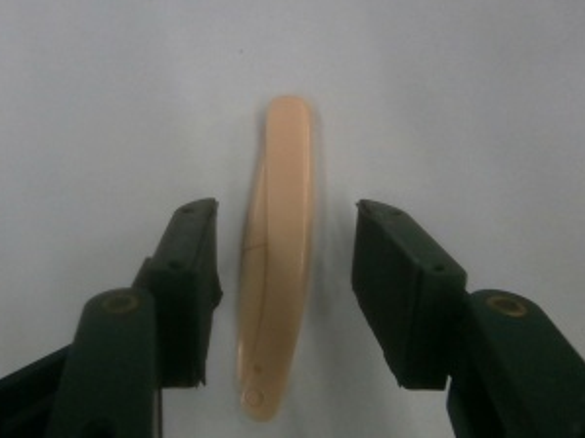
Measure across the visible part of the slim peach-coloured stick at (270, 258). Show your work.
Physical size ≈ 1.7 cm
Opposite edges: (241, 256), (309, 261)
Apparent size = sqrt((309 - 241)^2 + (261 - 256)^2) = 68 px
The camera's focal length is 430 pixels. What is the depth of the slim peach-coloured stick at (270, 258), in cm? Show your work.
Distance = focal length * physical size / apparent size = 430 * 1.7 / 68 = 10.8 cm
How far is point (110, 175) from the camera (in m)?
0.118
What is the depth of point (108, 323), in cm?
6.1
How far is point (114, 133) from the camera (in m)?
0.119
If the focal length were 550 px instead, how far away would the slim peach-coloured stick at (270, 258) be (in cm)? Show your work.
Distance = focal length * physical size / apparent size = 550 * 1.7 / 68 = 13.8 cm
